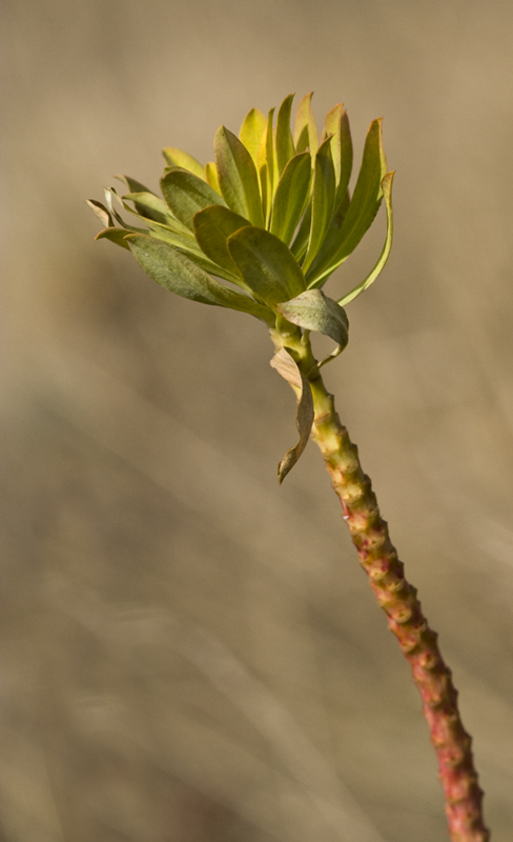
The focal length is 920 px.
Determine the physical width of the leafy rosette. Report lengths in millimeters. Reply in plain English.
I'd put it at 60 mm.

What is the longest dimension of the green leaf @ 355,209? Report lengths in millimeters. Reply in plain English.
I make the green leaf @ 355,209 about 38 mm.

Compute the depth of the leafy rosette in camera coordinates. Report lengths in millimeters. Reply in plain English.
Approximately 202 mm.

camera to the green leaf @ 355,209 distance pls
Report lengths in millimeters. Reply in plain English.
Close to 201 mm.

